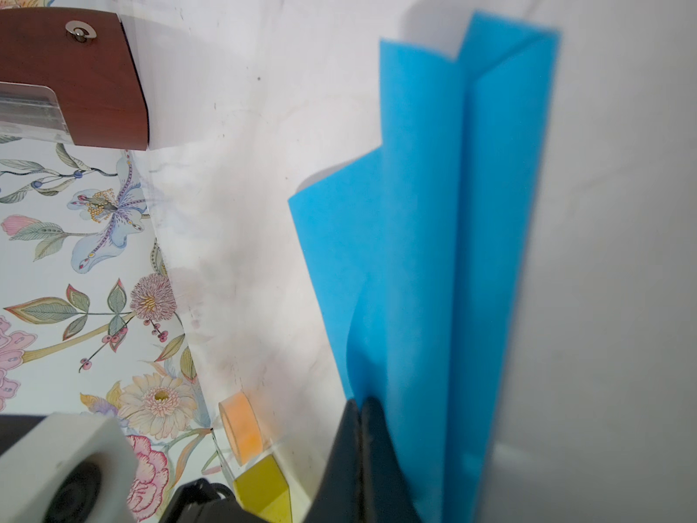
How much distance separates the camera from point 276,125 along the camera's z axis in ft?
0.326

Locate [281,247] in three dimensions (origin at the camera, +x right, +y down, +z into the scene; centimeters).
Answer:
(-2.8, -0.6, 12.2)

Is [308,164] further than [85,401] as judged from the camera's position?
No

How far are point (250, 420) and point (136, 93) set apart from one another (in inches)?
12.19

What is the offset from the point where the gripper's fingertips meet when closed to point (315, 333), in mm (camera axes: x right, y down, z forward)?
(-16, -20, 21)

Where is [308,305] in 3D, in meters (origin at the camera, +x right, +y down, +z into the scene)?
(-0.015, 0.016, 0.116)

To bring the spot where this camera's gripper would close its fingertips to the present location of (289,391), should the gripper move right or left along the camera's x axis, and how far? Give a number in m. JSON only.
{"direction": "left", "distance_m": 0.035}

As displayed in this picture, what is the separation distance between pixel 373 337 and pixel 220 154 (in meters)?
0.124

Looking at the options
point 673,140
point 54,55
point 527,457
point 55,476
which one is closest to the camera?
point 673,140

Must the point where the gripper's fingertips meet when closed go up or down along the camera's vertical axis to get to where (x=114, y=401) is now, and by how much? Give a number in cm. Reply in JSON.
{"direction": "down", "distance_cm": 19.3}

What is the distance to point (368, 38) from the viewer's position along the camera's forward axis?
59mm

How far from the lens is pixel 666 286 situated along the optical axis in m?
0.035

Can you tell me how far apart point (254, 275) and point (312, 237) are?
0.073 meters

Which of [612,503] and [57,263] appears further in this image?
[57,263]

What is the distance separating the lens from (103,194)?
1.867ft

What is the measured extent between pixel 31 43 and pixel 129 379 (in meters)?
0.519

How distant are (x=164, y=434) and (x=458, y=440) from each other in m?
0.716

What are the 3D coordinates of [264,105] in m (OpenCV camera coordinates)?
(-0.030, -0.052, 0.102)

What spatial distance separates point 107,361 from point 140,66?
0.510 m

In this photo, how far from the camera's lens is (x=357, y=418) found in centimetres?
8.3

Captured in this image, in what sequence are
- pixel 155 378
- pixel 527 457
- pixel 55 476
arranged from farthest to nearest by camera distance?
1. pixel 155 378
2. pixel 55 476
3. pixel 527 457

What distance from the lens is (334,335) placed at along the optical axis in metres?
0.103

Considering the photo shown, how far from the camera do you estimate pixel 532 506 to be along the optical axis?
59 mm

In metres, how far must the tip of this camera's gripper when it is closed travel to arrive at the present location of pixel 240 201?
0.107

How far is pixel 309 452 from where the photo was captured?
0.161 meters

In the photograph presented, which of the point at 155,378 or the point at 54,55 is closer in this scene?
the point at 54,55

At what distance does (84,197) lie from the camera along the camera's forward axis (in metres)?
0.553
